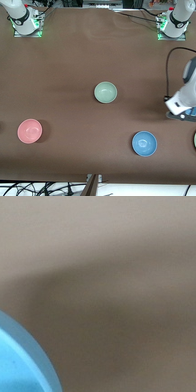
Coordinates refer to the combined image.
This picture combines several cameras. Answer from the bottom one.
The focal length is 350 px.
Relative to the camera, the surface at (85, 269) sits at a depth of 0.330 meters.
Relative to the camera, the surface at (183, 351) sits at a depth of 0.347 meters.
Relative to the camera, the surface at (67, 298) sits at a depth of 0.337 meters.
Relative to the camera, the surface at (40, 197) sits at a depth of 0.315 meters.
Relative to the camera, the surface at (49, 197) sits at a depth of 0.315 meters.
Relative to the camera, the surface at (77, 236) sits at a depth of 0.323 meters.
